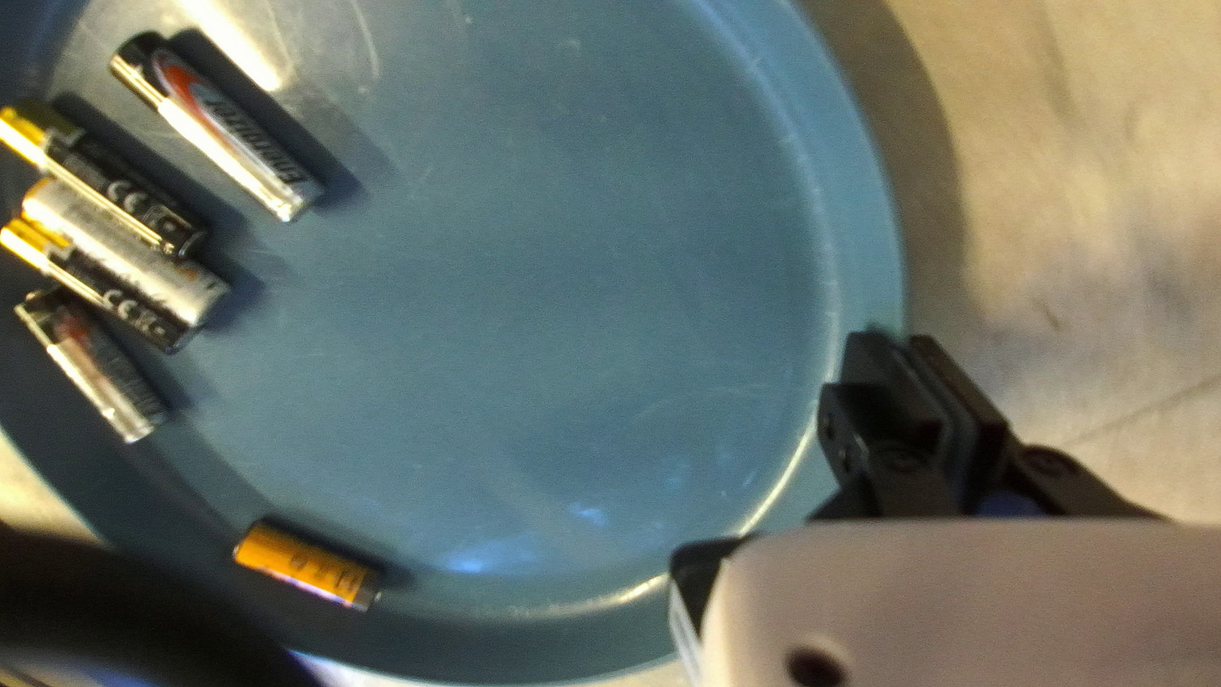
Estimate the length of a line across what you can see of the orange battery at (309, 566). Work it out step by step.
True size ~ 4.7 cm
Endpoints: (241, 540), (373, 591)
Apparent size = sqrt((373 - 241)**2 + (591 - 540)**2) = 142 px
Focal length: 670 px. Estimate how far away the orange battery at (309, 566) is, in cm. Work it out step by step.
Distance from the camera = focal length * true size / apparent size = 670 * 4.7 / 142 = 22.2 cm
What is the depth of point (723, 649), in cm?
6.8
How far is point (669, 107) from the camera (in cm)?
15.4
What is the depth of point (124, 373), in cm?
20.3
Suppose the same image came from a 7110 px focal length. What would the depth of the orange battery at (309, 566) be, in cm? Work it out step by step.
Distance from the camera = focal length * true size / apparent size = 7110 * 4.7 / 142 = 235.3 cm
